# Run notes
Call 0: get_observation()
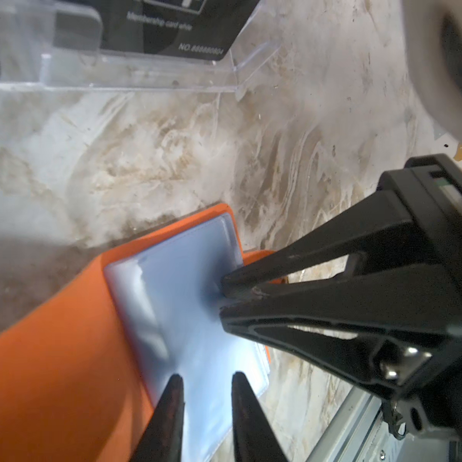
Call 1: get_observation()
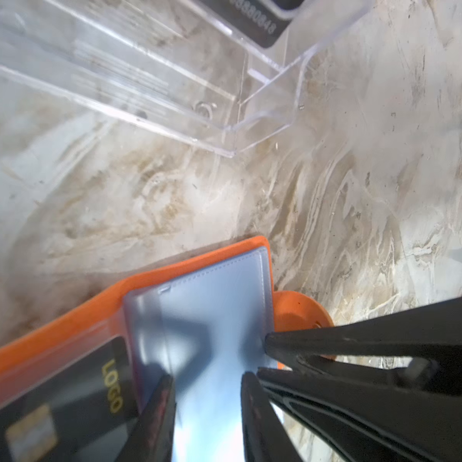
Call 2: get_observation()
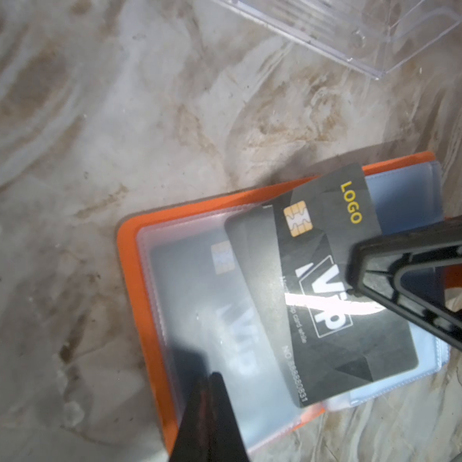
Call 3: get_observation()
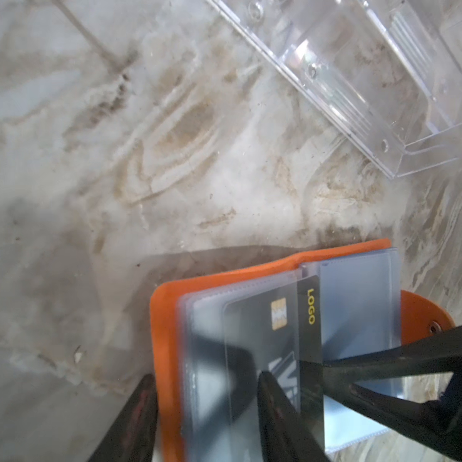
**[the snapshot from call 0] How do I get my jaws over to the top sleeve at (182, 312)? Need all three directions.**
1.0 cm left, 1.0 cm up, 2.9 cm forward.

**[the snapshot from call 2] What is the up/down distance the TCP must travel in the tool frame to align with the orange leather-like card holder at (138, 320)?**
2.3 cm up.

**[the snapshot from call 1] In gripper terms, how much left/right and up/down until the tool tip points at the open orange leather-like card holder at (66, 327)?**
4.1 cm left, 3.2 cm up.

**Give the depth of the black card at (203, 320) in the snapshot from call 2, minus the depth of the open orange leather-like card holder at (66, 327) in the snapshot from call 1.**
2.1 cm.

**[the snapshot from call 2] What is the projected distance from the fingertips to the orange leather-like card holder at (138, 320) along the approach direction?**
About 1.0 cm.

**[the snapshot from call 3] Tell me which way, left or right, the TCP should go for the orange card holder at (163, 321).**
Left.

